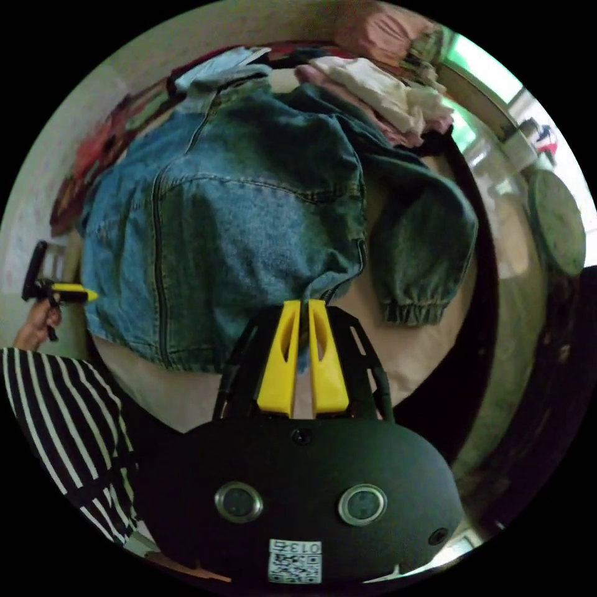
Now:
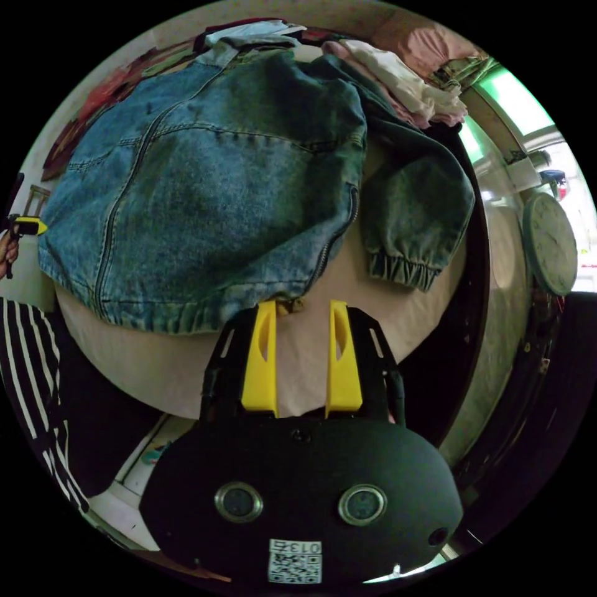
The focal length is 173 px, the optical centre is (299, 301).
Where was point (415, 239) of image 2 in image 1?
[422, 283]
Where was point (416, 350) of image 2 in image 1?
[434, 371]
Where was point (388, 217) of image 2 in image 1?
[396, 270]
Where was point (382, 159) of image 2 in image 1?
[383, 199]
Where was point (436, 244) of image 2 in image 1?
[443, 280]
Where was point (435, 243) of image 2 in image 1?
[442, 279]
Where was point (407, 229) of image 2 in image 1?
[415, 275]
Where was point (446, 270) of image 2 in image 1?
[456, 297]
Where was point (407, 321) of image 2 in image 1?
[423, 351]
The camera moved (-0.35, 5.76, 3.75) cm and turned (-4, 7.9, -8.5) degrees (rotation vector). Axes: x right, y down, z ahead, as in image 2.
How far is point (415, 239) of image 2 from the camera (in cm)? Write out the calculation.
In image 1: (422, 283)
Lens distortion: too large to triangulate
Depth by eye ≈ 17.0 cm
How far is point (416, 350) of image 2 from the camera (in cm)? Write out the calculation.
In image 1: (434, 371)
Lens distortion: too large to triangulate
Depth by eye ≈ 23.3 cm
